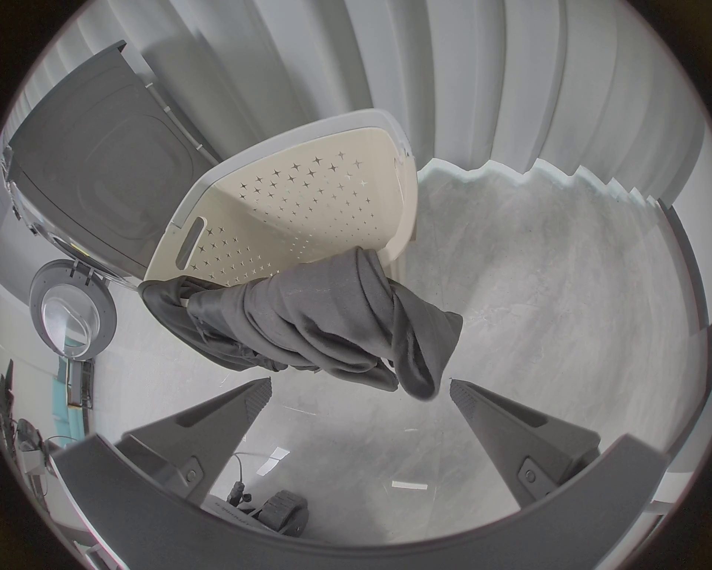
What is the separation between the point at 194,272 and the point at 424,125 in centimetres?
69.7

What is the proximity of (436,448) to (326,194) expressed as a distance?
564mm

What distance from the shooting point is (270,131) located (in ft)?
1.59

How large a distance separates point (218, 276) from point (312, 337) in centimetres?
34.2

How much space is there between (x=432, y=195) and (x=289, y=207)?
1.503ft

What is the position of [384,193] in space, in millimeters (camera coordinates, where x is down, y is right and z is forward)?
(-158, 49, 315)

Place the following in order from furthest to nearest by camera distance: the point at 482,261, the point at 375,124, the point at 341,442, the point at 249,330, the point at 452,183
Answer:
the point at 452,183 → the point at 482,261 → the point at 341,442 → the point at 375,124 → the point at 249,330

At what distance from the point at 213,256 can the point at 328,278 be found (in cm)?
35.9

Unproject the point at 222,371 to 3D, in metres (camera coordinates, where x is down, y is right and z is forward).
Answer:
(0.284, -0.437, 0.515)

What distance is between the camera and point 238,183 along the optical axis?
0.32 m

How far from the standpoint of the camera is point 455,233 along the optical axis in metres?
0.50

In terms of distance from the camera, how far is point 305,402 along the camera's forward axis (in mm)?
421

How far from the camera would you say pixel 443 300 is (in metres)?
0.43

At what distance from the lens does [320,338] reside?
0.395 ft

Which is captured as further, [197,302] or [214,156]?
[214,156]

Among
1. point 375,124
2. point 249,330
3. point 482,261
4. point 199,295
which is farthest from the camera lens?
point 482,261

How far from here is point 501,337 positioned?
36.1 cm

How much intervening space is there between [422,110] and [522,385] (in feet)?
2.43

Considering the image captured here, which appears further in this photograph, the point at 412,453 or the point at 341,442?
the point at 341,442

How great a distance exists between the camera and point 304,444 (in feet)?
1.24

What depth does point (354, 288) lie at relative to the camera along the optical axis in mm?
101

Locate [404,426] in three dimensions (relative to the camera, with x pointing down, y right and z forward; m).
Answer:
(0.304, 0.102, 0.347)
